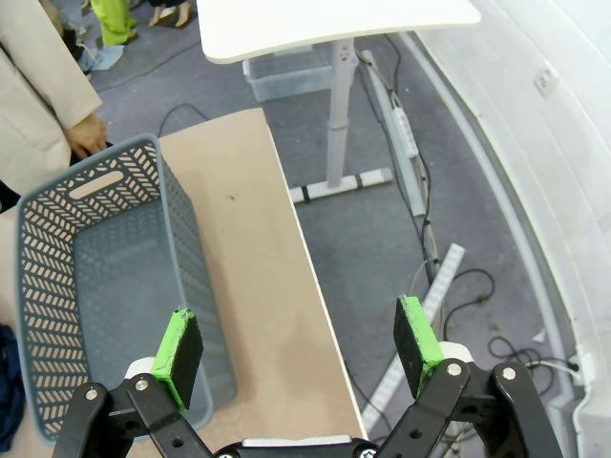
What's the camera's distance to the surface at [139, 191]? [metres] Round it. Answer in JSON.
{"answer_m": 0.42}
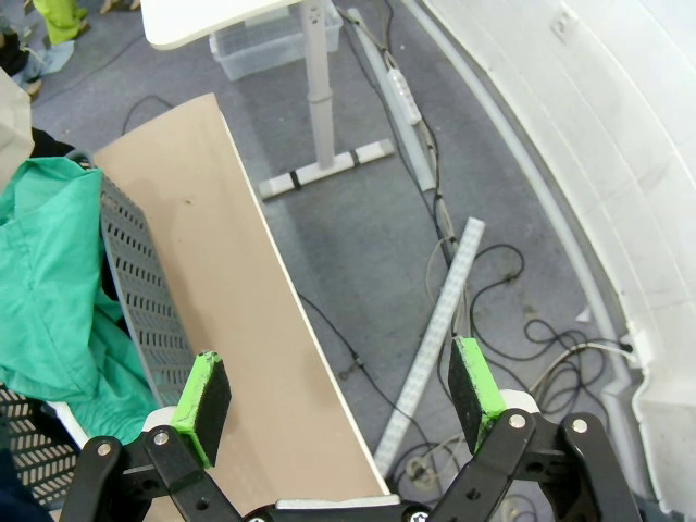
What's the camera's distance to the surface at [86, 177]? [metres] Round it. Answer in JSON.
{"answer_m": 0.26}
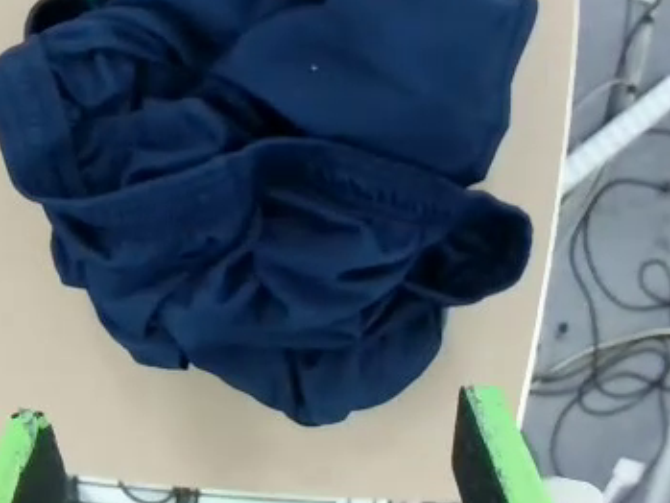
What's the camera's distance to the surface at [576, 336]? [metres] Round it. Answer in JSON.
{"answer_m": 1.55}
